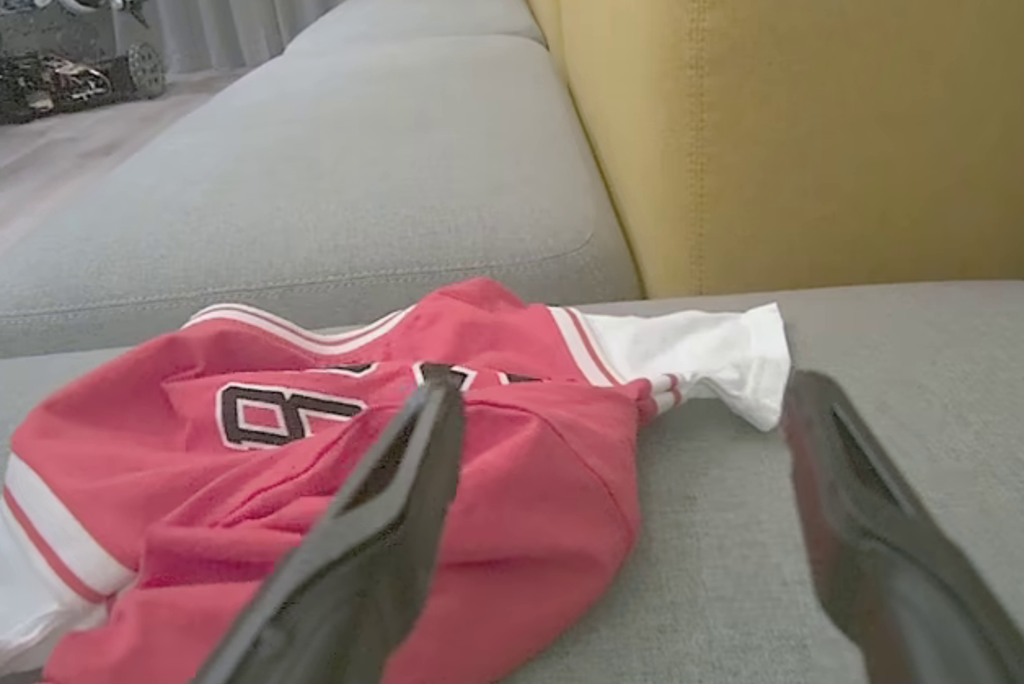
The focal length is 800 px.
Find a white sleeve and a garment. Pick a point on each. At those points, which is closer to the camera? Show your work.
White sleeve: at (703, 356), depth ≈ 37.3 cm
Garment: at (181, 462), depth ≈ 26.8 cm
Depths: 26.8 < 37.3
Answer: garment
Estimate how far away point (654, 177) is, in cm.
62.8
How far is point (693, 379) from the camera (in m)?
0.345
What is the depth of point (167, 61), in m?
3.432
